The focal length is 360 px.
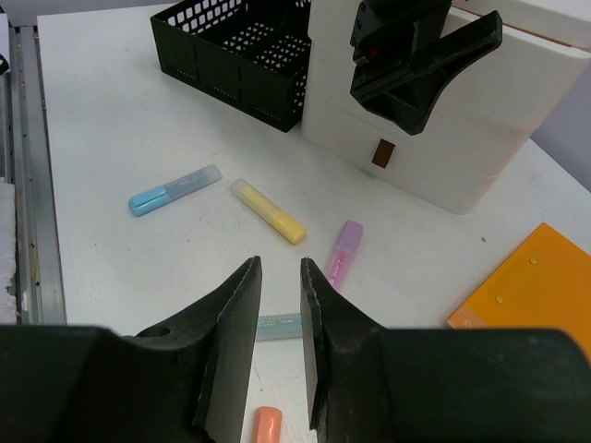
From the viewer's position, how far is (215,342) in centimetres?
7.3

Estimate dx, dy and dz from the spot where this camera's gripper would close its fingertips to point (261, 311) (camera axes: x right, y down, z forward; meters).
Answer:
(-0.029, 0.072, 0.229)

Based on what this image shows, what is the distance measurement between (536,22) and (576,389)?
382 mm

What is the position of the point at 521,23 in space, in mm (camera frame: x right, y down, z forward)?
(198, -178, 313)

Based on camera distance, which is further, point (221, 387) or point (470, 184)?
point (470, 184)

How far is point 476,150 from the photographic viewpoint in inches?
16.00

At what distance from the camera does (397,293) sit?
406mm

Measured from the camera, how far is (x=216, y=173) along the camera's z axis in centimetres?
47.5

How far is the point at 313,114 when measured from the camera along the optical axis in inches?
19.32

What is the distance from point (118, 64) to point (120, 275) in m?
0.41

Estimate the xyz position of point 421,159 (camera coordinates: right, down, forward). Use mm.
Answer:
(156, -84, 447)

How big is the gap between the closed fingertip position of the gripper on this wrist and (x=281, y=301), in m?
0.25

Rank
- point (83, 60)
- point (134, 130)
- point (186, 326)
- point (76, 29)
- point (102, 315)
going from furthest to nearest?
point (76, 29), point (83, 60), point (134, 130), point (102, 315), point (186, 326)

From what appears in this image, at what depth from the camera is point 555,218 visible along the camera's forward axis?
49.4cm

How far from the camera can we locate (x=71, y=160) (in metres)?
0.47

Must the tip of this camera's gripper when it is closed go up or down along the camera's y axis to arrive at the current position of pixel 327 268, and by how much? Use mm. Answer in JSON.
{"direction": "down", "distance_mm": 30}

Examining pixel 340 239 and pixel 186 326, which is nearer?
pixel 186 326

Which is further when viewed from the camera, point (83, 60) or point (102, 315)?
point (83, 60)

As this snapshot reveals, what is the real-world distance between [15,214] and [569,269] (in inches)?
26.17

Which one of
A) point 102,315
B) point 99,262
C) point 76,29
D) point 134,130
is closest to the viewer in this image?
point 102,315

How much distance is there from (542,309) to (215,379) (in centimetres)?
43.2

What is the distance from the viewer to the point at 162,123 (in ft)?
1.74

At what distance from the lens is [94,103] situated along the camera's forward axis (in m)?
0.54

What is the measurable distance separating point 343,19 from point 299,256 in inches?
10.44

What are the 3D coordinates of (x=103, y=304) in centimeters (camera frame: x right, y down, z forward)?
(-19.6, 7.9, 36.6)

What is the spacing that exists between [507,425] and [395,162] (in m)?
0.47

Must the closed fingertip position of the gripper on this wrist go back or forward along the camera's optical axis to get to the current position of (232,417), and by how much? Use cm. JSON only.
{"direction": "back", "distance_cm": 5.6}
